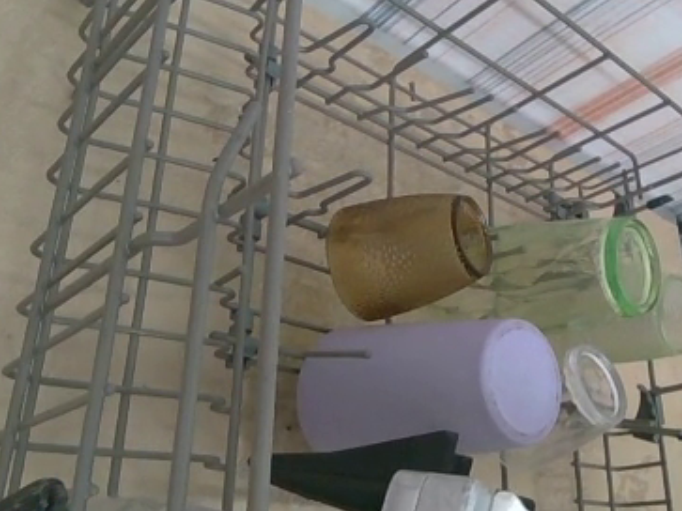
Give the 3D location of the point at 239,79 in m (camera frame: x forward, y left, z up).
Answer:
(0.514, 0.069, 0.121)

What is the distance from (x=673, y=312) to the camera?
49.1 cm

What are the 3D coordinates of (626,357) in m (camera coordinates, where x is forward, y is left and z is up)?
(0.520, -0.210, -0.075)

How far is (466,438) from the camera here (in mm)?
344

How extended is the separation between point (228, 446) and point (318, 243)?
16.3cm

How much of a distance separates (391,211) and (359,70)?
0.226 metres

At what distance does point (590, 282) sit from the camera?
1.365 feet

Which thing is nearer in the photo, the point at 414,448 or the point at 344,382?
the point at 414,448

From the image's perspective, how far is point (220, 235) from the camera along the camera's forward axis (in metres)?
0.459

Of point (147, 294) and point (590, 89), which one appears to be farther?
point (590, 89)

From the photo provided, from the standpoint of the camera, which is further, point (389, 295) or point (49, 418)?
point (389, 295)

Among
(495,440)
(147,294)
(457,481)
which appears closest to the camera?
(457,481)

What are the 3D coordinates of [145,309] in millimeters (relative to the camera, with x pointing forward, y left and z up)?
(418, 107, -30)

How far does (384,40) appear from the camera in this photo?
2.160ft

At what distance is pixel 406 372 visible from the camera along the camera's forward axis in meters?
0.360

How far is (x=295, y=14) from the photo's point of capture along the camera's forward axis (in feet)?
0.707

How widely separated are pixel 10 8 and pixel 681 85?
24.25 inches

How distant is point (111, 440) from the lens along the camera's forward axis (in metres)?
0.384

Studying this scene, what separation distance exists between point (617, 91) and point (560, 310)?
1.309ft

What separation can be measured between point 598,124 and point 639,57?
0.112 metres

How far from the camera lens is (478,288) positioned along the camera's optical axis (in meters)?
0.469

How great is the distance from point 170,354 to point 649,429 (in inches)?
15.23

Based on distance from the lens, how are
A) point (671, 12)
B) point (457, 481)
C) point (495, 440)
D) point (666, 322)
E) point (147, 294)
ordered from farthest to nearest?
point (671, 12) → point (666, 322) → point (147, 294) → point (495, 440) → point (457, 481)
